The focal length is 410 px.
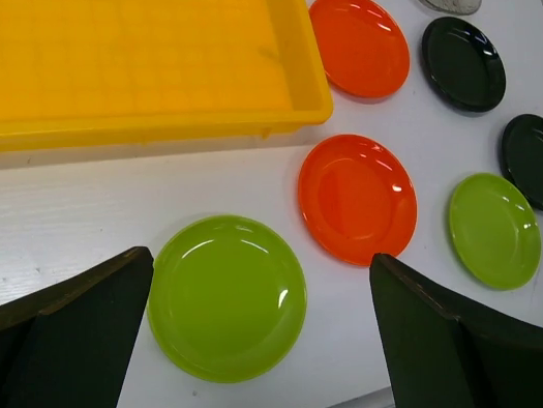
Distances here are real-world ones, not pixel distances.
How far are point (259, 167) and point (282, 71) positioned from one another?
0.12m

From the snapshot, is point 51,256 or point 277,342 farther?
point 277,342

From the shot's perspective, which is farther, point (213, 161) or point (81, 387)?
point (213, 161)

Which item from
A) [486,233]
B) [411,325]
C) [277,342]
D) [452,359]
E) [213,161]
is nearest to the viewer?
[452,359]

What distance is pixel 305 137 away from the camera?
46.4 cm

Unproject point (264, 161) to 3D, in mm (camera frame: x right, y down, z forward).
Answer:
(-8, -46, 436)

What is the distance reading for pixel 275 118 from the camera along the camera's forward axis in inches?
15.11

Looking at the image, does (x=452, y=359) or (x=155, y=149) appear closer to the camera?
(x=452, y=359)

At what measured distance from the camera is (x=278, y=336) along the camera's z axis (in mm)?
385

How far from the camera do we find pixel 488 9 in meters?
0.65

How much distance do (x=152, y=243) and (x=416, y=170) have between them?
331mm

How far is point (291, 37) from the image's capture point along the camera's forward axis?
451 millimetres

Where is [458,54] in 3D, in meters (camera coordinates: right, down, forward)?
(0.272, -0.217, 0.588)

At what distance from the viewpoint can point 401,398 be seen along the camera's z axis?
110 millimetres

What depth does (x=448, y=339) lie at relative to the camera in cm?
8.0

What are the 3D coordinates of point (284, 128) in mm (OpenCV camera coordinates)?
(14, -77, 419)

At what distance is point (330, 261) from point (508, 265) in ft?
0.84

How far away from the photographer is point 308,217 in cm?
42.8

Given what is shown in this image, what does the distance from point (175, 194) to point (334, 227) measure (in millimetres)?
173

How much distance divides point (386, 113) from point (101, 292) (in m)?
0.47

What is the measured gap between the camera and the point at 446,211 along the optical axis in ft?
1.67

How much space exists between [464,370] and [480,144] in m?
0.56

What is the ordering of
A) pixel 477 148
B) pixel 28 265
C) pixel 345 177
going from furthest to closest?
pixel 477 148, pixel 345 177, pixel 28 265
